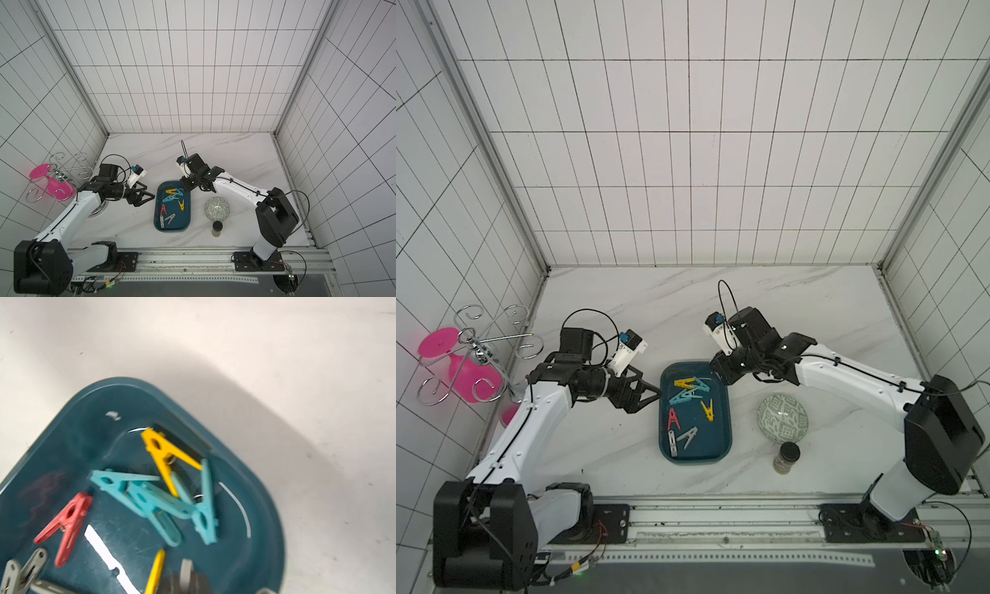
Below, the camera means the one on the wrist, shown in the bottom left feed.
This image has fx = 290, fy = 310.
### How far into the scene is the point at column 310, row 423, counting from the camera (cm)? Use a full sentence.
The point at column 310, row 423 is at a depth of 21.5 cm.

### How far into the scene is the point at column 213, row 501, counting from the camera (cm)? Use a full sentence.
The point at column 213, row 501 is at a depth of 21.4 cm.

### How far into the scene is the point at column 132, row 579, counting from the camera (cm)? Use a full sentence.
The point at column 132, row 579 is at a depth of 22.0 cm.

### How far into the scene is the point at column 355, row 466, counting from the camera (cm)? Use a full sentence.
The point at column 355, row 466 is at a depth of 20.5 cm.

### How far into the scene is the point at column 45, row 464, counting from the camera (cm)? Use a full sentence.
The point at column 45, row 464 is at a depth of 20.1 cm.

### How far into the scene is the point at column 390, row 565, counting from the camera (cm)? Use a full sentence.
The point at column 390, row 565 is at a depth of 19.2 cm.

